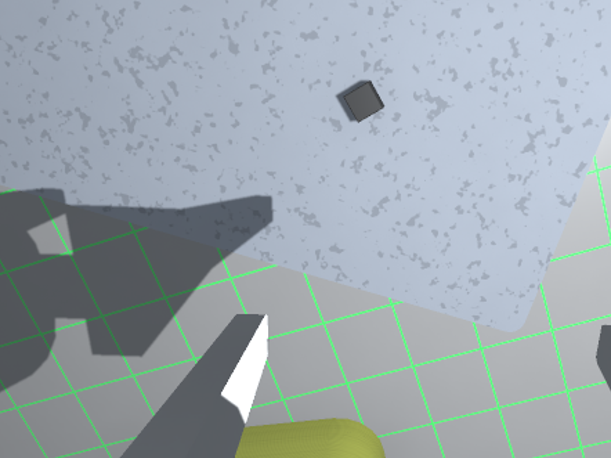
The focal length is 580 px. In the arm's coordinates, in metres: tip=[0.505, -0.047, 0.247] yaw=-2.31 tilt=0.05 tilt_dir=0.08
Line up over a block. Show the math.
Block: at (364, 101)
Where the gripper would land: (421, 139)
Offset right in the image ≈ -0.037 m
Offset up in the image ≈ 0.024 m
Image right, in the arm's axes = (cos(yaw), sin(yaw)) = (cos(-2.31), sin(-2.31)) = (-0.674, -0.739)
Image up, in the arm's axes = (-sin(yaw), cos(yaw)) = (0.739, -0.674)
Move = offset right × image right + offset up × image up = -0.037 × (-0.674, -0.739) + 0.024 × (0.739, -0.674) = (0.043, 0.011) m
New position = tip + move = (0.505, -0.047) + (0.043, 0.011) = (0.548, -0.036) m
Length of the move = √(0.043² + 0.011²) = 0.044 m
Lined up before the move (within 0.02 m)? 0.044 ≥ 0.02, so no
